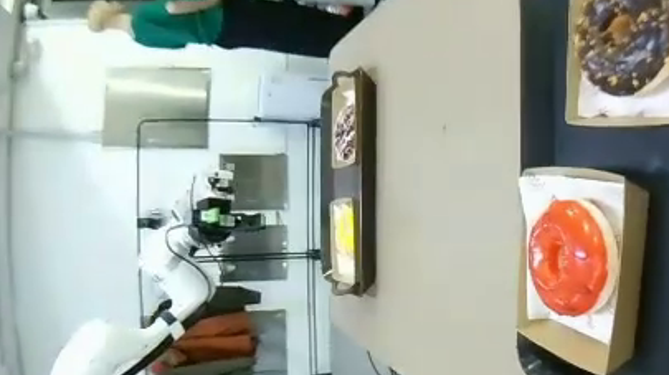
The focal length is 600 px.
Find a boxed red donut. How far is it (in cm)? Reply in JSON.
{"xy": [582, 213], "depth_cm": 43.6}
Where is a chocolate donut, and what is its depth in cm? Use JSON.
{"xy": [626, 23], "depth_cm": 37.6}
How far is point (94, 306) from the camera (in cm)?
394.8
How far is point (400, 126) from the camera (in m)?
0.86
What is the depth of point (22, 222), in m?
3.73
